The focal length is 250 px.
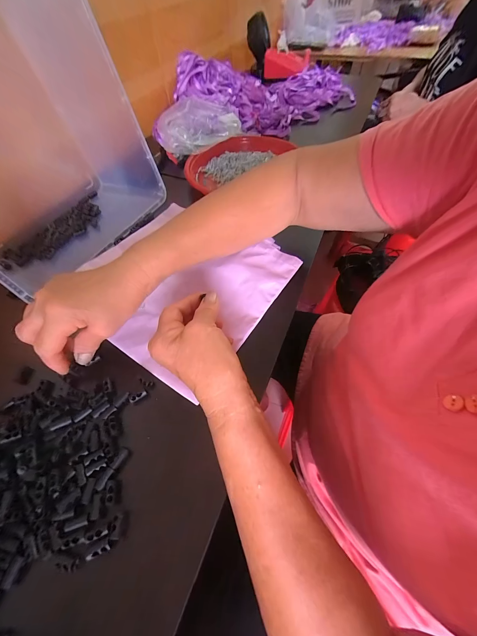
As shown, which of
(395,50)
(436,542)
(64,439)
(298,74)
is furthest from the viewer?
(395,50)

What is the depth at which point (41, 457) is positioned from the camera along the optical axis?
0.735 ft

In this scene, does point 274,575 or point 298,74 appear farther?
point 298,74

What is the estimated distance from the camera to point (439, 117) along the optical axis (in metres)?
0.185

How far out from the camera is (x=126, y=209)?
1.455 ft

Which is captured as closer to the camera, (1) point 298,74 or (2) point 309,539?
(2) point 309,539

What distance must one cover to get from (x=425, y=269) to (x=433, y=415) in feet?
0.390

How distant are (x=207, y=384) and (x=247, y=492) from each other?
0.274ft

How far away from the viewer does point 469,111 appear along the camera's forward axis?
0.555 ft

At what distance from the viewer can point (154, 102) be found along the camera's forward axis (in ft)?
2.192

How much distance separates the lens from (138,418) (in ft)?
0.846

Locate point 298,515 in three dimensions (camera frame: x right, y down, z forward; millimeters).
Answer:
(45, 148, 183)

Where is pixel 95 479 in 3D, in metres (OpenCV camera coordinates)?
(-0.127, 0.144, 0.219)

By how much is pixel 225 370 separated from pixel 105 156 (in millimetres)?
492

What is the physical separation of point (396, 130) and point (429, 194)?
2.49 inches

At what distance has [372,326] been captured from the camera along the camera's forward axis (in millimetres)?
250

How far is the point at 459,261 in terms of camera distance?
18.4 centimetres

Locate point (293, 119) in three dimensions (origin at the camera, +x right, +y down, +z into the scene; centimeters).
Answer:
(14.4, -51.8, 64.1)

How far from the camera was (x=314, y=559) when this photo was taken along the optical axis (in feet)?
0.568

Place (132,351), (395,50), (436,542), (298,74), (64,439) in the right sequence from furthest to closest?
(395,50)
(298,74)
(132,351)
(64,439)
(436,542)

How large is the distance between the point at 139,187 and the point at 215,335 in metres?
0.389

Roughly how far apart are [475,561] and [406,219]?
252 millimetres

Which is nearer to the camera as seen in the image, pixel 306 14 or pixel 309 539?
pixel 309 539
